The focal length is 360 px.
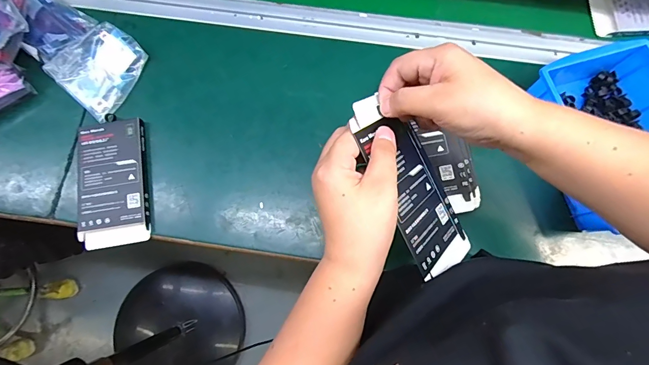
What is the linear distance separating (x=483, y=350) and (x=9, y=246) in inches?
38.99

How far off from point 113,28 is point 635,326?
566 mm

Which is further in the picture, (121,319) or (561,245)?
(121,319)

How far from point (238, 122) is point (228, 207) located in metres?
0.110

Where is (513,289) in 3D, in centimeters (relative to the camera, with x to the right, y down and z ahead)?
(12.0, 6.8, 22.8)

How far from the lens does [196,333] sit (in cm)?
108.3

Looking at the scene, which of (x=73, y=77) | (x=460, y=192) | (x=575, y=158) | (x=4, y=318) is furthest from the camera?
(x=4, y=318)

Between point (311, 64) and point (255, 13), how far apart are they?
110 mm

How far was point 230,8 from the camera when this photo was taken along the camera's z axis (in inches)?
19.53

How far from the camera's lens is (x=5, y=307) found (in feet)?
3.348

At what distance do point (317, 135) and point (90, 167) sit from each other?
0.904 feet

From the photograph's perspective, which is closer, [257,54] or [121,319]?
[257,54]

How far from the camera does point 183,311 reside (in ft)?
3.562

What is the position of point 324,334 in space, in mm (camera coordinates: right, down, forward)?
(0, 103, 243)

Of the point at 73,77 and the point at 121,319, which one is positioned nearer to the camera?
the point at 73,77

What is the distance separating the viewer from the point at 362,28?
48.5cm

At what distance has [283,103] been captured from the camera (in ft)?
1.528

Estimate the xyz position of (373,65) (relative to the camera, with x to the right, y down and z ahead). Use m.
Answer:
(0.066, -0.156, 0.478)

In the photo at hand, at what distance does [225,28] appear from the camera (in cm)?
48.8

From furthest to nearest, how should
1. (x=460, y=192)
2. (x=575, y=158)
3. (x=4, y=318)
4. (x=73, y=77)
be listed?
1. (x=4, y=318)
2. (x=73, y=77)
3. (x=460, y=192)
4. (x=575, y=158)

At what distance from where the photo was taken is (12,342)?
39.61 inches

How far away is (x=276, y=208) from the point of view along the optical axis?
0.435 meters

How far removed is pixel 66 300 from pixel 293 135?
103.7 cm
